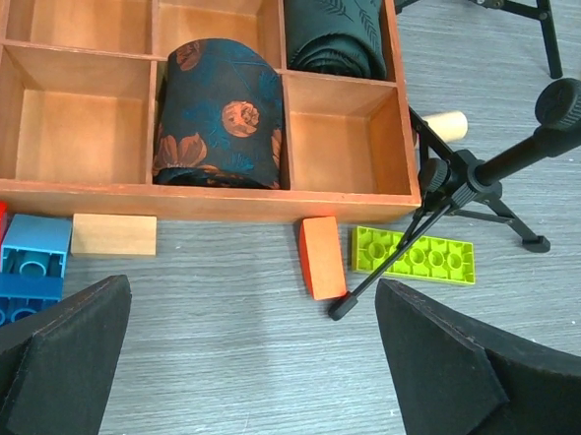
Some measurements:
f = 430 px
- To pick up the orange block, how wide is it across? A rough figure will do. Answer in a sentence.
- To grasp the orange block, the gripper must open about 0.03 meters.
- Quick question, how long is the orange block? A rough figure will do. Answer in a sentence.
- The real-world length of the orange block comes to approximately 0.05 meters.
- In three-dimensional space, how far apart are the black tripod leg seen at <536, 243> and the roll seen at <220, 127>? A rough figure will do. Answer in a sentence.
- The estimated distance from the roll seen at <220, 127> to the black tripod leg seen at <536, 243> is 0.27 meters.
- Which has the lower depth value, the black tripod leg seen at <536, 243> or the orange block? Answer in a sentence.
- Looking at the black tripod leg seen at <536, 243> and the orange block, the camera sits closer to the orange block.
